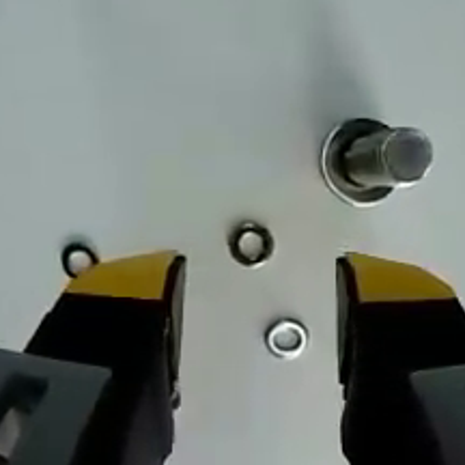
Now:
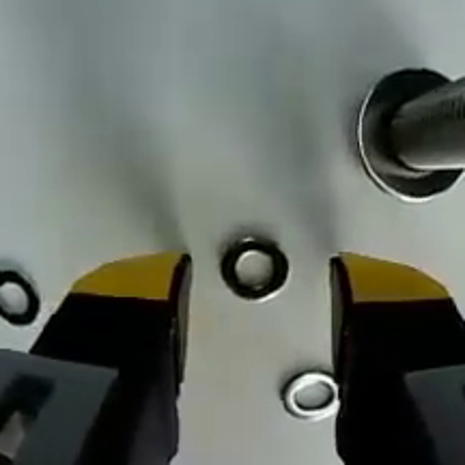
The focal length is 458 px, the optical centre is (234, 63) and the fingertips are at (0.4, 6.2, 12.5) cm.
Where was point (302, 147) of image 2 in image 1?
[285, 161]
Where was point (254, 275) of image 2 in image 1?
[251, 249]
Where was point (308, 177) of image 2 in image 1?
[290, 183]
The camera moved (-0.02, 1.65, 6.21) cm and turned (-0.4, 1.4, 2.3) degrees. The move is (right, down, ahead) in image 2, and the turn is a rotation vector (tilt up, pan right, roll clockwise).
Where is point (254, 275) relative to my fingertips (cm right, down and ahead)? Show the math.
In image 1: (251, 249)
Lens distortion: noticeable, but triangulation still works here
Corrected for the turn = (251, 249) rotated by (0.4, -1.4, -2.3) degrees = (247, 245)
Parallax in y = 245 − 275 = -30 px
Pixels from centre = 245 − 63 = 182 px
Depth = (focal length × move down − pixels from centre × move ahead) ÷ parallax = (458 × 1.65 − 182 × 6.21) ÷ (-30) = (755.7 − 1130.22) ÷ (-30) = -374.52 ÷ (-30) = 12.5 cm
Right of the camera ≈ 0.6 cm
Down from the camera ≈ 6.3 cm
From the fingertips = (right, down, depth) − fingertips = (0.6, 6.3, 12.5) − (0.4, 6.2, 12.5) = (0.2, 0.1, 0.0) cm
Between the fingers? yes
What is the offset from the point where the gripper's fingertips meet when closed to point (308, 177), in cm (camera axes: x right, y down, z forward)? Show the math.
In image 1: (290, 183)
Lens distortion: small
Corrected for the turn = (290, 183) rotated by (0.4, -1.4, -2.3) degrees = (283, 177)
Parallax in x = 283 − 308 = -25 px
Pixels from centre = 283 − 234 = 49 px
Depth = (focal length × move right − pixels from centre × move ahead) ÷ parallax = (458 × (-0.02) − 49 × 6.21) ÷ (-25) = (-9.16 − 304.29) ÷ (-25) = -313.45 ÷ (-25) = 12.5 cm
Right of the camera = (x − centre x) × depth ÷ focal length = (308 − 234) × 12.5 ÷ 458 = 2.0 cm
Down from the camera = (y − centre y) × depth ÷ focal length = (177 − 63) × 12.5 ÷ 458 = 3.1 cm
From the fingertips = (right, down, depth) − fingertips = (2.0, 3.1, 12.5) − (0.4, 6.2, 12.5) = (1.6, -3.1, 0.0) cm
Between the fingers? no
